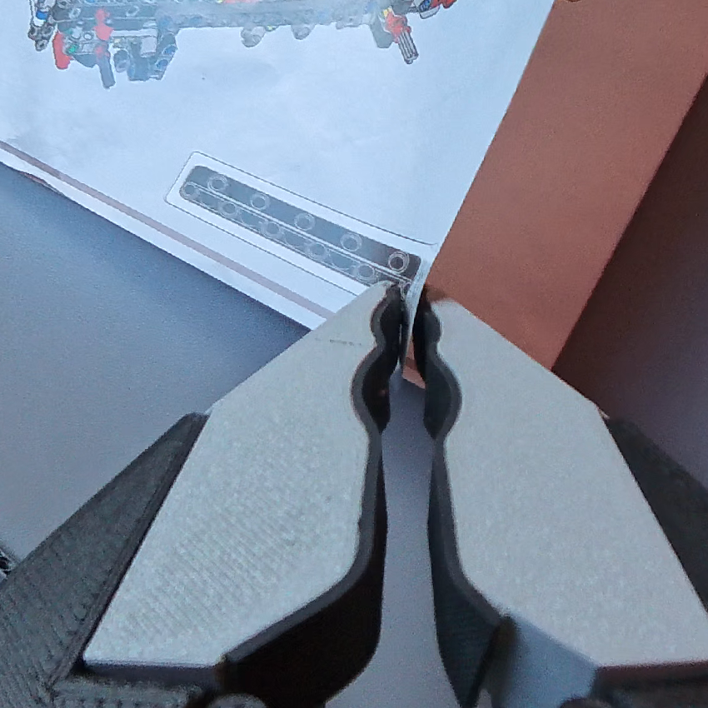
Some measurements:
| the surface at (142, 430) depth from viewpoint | 0.206 m. |
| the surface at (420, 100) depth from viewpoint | 0.191 m. |
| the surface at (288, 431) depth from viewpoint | 0.094 m. |
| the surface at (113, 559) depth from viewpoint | 0.077 m. |
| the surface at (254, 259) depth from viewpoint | 0.199 m. |
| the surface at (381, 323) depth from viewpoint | 0.118 m. |
